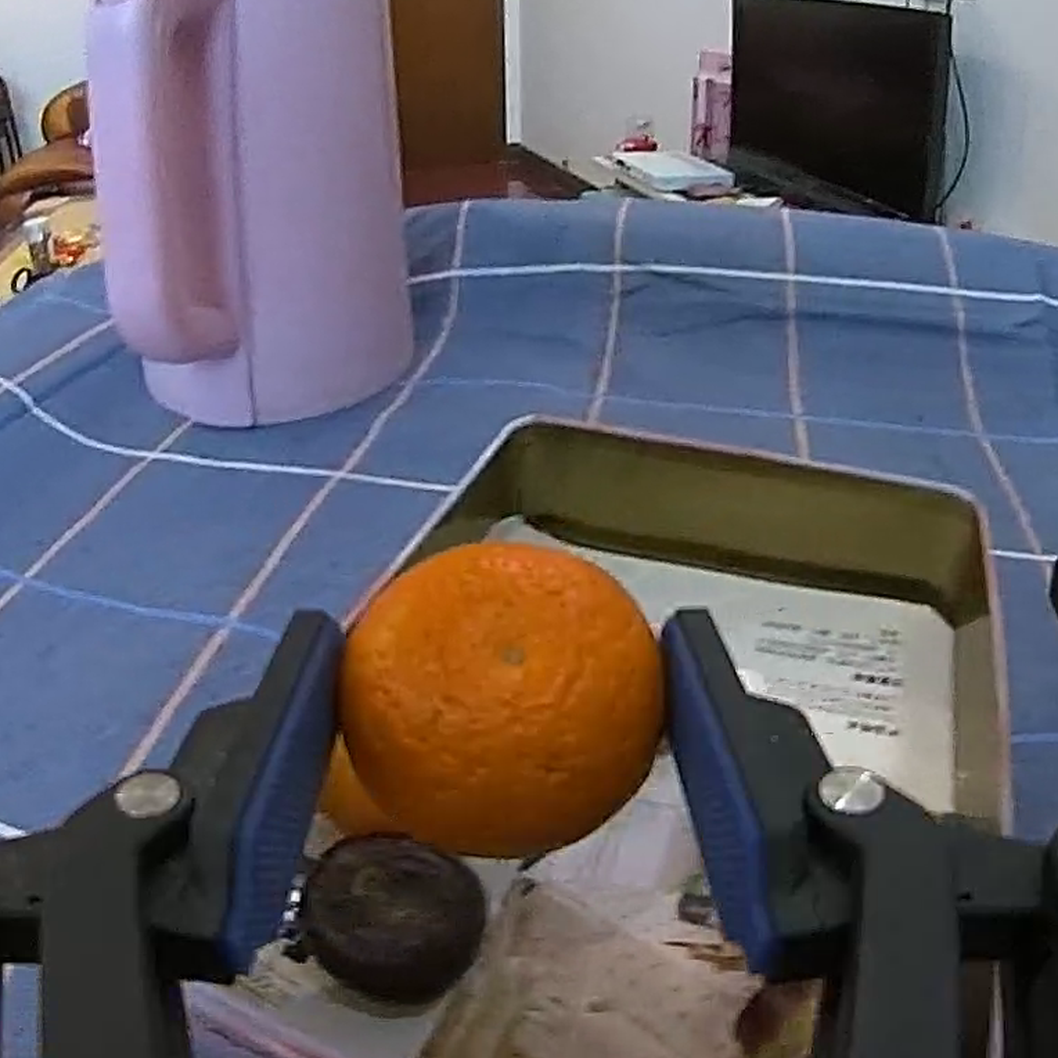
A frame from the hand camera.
Pick the larger one by real-world size: the small orange fruit at 496,672 or the tall pink kettle at 234,54.
Answer:
the tall pink kettle
Which is true of the tall pink kettle at 234,54 compared with the small orange fruit at 496,672: it is farther from the camera, or it is closer to the camera?
Answer:
farther
Pick the small orange fruit at 496,672 as your reference: is the tall pink kettle at 234,54 to the left or to the right in the frame?
Answer:
left
Which way in the image, up or down, should the robot move the small orange fruit at 496,672 to put it at the tall pink kettle at 234,54?
Answer:
up
